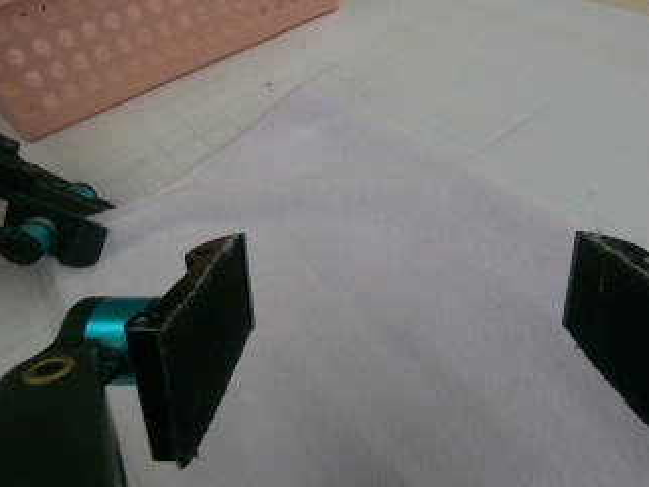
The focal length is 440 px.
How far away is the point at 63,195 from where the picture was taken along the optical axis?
0.740ft

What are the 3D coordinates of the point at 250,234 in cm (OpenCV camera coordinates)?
(-3.7, -0.5, 22.8)

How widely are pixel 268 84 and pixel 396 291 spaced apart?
0.668 ft

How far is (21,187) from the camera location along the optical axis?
0.21 meters

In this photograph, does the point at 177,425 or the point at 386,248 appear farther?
the point at 386,248

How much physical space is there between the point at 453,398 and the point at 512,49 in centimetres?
25.9

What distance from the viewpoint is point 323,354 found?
17.9 centimetres

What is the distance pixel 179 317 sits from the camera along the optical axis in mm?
73

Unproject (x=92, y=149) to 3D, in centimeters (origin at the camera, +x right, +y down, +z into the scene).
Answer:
(-15.3, -6.2, 30.4)

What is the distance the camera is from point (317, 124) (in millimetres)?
281

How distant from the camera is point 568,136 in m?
0.23

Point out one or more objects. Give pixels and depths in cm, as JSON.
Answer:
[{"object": "towel", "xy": [390, 274], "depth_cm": 19.7}]

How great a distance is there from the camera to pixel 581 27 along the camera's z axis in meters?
0.31

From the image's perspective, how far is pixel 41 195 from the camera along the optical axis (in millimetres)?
219

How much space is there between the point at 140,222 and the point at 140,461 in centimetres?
12.8

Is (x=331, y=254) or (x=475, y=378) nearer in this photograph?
(x=475, y=378)

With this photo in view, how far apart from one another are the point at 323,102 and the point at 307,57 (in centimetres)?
6.6

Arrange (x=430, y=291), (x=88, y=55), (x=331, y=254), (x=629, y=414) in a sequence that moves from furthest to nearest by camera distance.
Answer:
(x=88, y=55)
(x=331, y=254)
(x=430, y=291)
(x=629, y=414)
